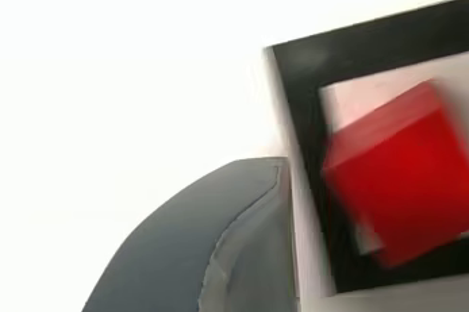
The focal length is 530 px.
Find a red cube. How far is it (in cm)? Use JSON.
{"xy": [400, 170], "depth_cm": 16.7}
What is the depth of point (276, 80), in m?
0.193
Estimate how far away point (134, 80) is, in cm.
20.0
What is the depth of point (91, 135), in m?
0.212
